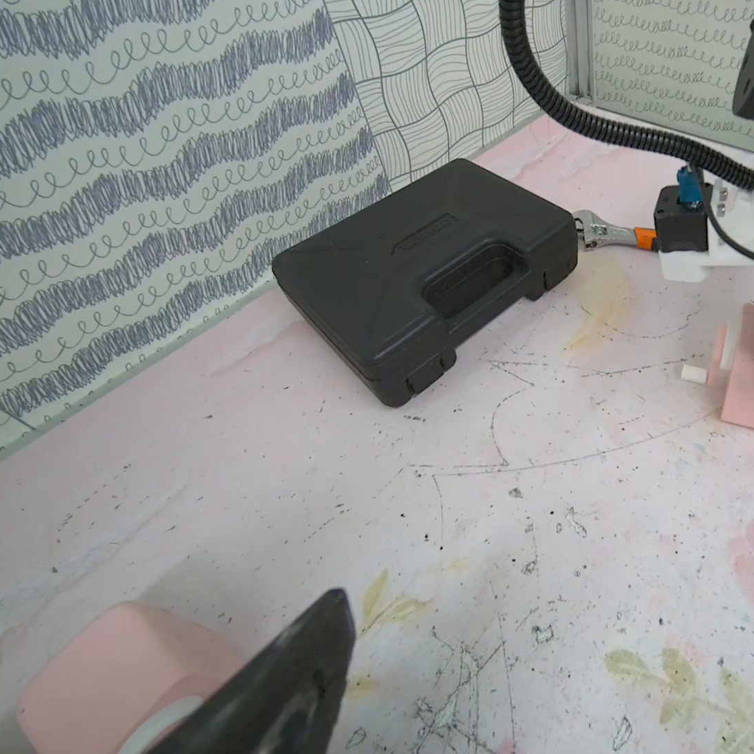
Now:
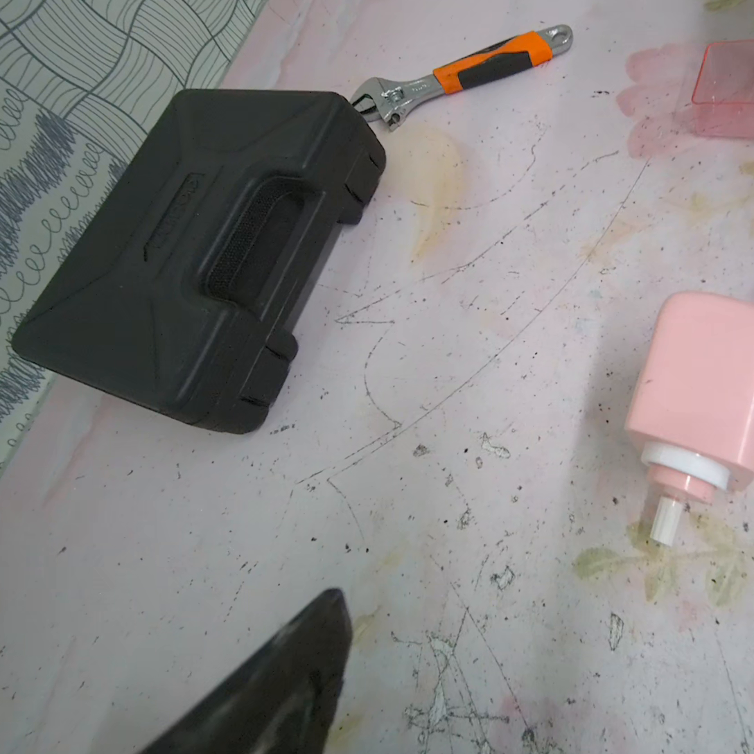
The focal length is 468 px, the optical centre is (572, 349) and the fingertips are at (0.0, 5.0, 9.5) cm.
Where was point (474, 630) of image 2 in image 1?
[502, 664]
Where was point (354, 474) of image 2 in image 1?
[455, 482]
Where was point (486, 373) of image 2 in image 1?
[590, 461]
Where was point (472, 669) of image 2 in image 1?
[488, 697]
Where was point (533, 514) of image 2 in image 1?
[588, 595]
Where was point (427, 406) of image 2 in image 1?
[534, 461]
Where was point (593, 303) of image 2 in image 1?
[697, 453]
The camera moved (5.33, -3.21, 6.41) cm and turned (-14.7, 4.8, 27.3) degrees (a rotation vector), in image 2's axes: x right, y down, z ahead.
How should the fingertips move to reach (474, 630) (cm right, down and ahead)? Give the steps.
Same point in image 1: (502, 664)
Lens distortion: small, but non-square pixels can throw off triangulation
Estimated depth ≈ 24.5 cm
Right of the camera ≈ -5.1 cm
Down from the camera ≈ 13.8 cm
From the fingertips = (right, down, depth) - fingertips = (-5.1, 13.8, 24.5) - (0.0, 5.0, 9.5) = (-5.1, 8.8, 15.0) cm
Would the fingertips close on that exact spot? no
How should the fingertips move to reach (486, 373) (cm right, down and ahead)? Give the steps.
Same point in image 1: (590, 461)
Lens distortion: small
Corrected for the turn = (590, 461) rotated by (14.7, -4.8, -27.3) degrees = (572, 332)
Parallax in x = 572 - 486 = 86 px
Pixels from centre = 572 - 572 = 0 px
Depth = (focal length · move right - pixels from centre · move ahead) / parallax = (468 · 5.33 - 0 · 6.41) / 86 = (2494.44 - 0) / 86 = 2494.44 / 86 = 29.0 cm
Right of the camera = (x - centre x) · depth / focal length = (486 - 572) · 29.0 / 468 = -5.3 cm
Down from the camera = (y - centre y) · depth / focal length = (373 - 349) · 29.0 / 468 = 1.5 cm
From the fingertips = (right, down, depth) - fingertips = (-5.3, 1.5, 29.0) - (0.0, 5.0, 9.5) = (-5.3, -3.5, 19.5) cm
Would the fingertips close on that exact spot? no
